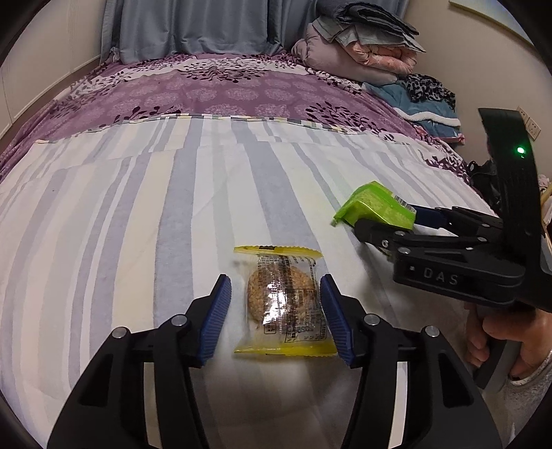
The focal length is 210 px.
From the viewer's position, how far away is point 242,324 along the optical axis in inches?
4.48

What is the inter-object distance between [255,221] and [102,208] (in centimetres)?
14.5

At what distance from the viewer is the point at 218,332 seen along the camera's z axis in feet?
0.29

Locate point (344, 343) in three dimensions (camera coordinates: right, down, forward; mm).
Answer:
(27, 45, 70)

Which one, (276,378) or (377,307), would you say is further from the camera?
(377,307)

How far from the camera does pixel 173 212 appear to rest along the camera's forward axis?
0.16 metres

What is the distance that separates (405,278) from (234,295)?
0.336 feet

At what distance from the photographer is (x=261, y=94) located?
1.729 feet

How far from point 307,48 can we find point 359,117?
0.67 meters

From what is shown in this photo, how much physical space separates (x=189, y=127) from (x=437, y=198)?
0.45 m

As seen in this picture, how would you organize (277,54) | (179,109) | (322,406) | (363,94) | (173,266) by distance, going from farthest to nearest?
(277,54) > (363,94) > (179,109) > (173,266) > (322,406)

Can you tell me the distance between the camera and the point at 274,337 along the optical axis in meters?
0.10

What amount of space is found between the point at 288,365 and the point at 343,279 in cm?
7.1

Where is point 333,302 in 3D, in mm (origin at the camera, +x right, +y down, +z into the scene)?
(28, 35, 91)

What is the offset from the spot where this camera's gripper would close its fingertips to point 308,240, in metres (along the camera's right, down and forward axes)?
(0.027, -0.024, 0.030)

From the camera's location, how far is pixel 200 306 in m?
0.09

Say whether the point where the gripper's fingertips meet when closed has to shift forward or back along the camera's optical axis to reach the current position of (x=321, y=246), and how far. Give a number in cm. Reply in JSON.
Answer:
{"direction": "forward", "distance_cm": 2.8}

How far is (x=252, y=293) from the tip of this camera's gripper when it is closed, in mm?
17

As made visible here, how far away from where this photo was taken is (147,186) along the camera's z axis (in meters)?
0.18

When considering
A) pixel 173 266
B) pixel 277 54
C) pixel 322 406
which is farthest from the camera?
pixel 277 54

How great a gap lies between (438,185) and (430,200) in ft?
0.32

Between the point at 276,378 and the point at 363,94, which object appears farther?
the point at 363,94

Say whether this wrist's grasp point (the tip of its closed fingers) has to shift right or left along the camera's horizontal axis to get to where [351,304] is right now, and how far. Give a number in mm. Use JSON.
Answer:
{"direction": "right", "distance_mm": 36}

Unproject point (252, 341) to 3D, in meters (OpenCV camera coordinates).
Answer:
(-0.012, 0.064, 0.105)

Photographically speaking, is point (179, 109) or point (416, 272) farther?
point (179, 109)

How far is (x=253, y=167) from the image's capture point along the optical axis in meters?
0.21

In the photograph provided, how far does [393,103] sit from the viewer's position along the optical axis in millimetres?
811
